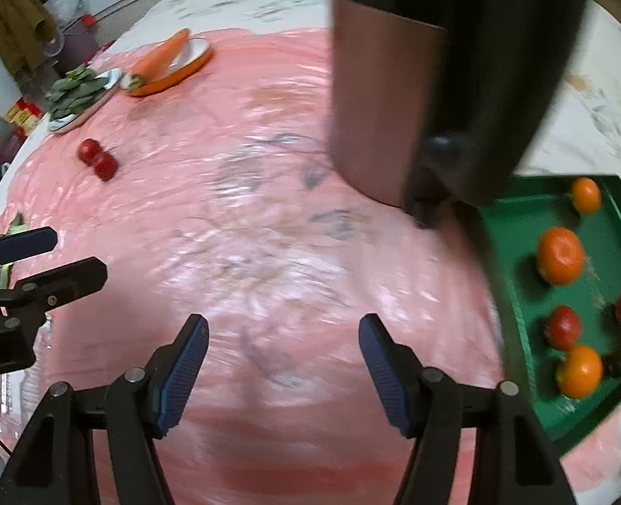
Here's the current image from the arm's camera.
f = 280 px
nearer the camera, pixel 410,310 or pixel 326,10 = pixel 410,310
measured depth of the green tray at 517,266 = 18.3 cm
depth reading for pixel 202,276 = 19.5 cm
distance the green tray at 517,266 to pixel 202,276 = 24.5 cm
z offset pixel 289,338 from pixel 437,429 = 11.8 cm
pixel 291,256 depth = 20.0 cm
